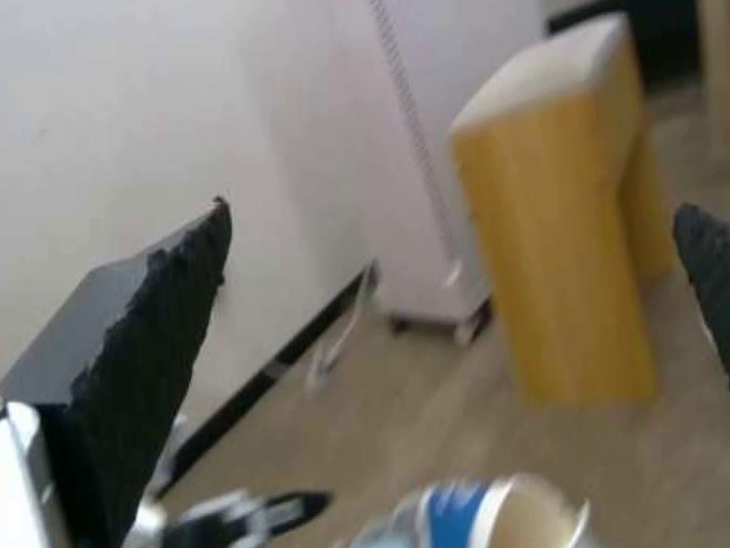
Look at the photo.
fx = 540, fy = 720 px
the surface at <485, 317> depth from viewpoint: 124.5 cm
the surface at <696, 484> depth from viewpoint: 70.1 cm
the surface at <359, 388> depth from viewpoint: 128.0 cm
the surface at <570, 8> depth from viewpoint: 175.1 cm
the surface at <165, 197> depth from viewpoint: 138.8 cm
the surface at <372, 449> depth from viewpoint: 108.3 cm
